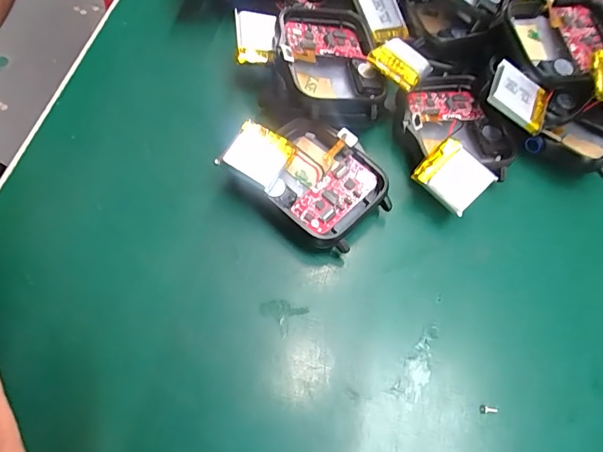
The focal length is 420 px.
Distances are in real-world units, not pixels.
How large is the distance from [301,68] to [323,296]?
0.08 meters

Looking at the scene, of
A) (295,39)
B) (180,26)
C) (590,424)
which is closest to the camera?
(590,424)

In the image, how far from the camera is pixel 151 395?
0.12m

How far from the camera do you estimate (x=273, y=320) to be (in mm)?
128

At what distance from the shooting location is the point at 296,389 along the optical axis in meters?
0.12

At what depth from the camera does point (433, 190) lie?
141 millimetres

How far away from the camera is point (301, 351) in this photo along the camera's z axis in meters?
0.12

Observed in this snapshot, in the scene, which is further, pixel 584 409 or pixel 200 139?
pixel 200 139

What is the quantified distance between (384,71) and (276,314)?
3.64 inches

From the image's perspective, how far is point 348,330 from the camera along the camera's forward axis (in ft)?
0.42

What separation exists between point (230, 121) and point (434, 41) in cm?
8.7

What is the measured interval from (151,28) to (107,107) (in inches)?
1.77

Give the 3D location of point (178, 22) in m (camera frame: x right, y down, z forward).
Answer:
(-0.054, -0.089, 0.183)

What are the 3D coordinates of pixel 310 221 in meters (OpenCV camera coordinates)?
(0.003, -0.001, 0.136)

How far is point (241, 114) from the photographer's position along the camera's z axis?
0.16 metres

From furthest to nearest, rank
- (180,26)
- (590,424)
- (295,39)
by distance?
(180,26) → (295,39) → (590,424)

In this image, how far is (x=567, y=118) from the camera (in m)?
0.15

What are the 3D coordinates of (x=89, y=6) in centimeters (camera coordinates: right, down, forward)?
(-59.1, -61.1, 116.6)

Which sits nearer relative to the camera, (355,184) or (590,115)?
(355,184)

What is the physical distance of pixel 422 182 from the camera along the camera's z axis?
141 millimetres

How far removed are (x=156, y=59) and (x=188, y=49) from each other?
0.01 metres

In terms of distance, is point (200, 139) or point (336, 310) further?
point (200, 139)
